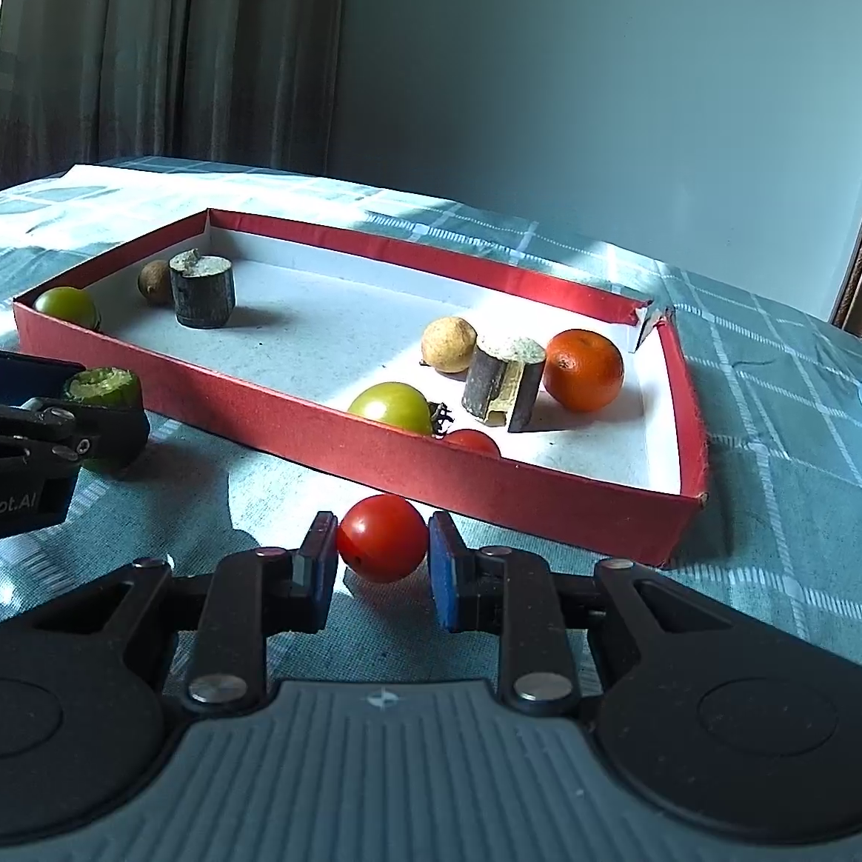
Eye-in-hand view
how wide is the small red tomato near (381, 532), more than 4.7 cm? Reply YES or NO. NO
The orange or the small red tomato near (381, 532): which one is nearer the camera? The small red tomato is closer.
The tray — depth? Somewhere near 32.5 cm.
